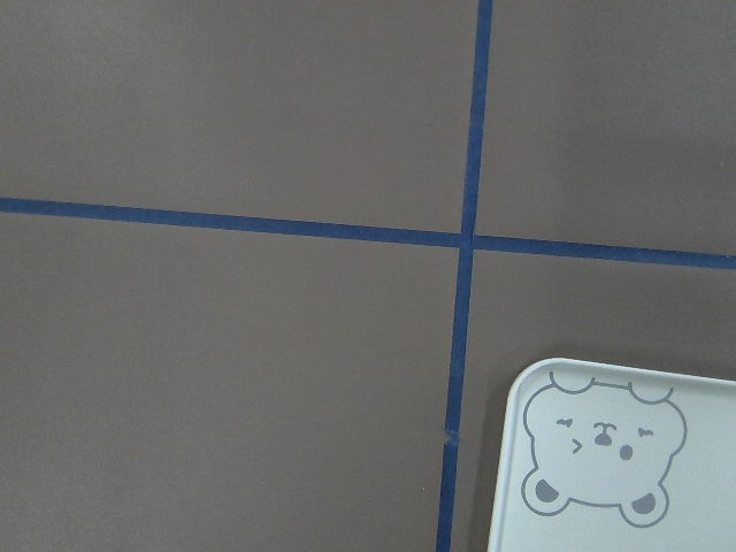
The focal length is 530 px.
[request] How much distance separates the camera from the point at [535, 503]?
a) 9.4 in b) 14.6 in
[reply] b
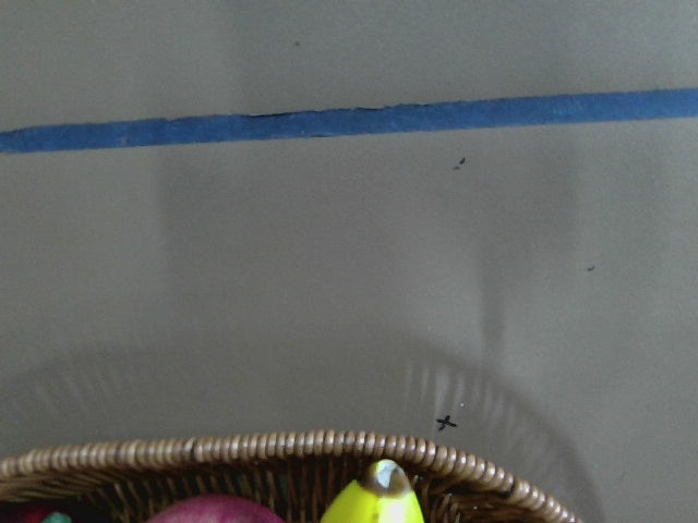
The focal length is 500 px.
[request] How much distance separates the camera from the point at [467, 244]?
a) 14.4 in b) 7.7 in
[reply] b
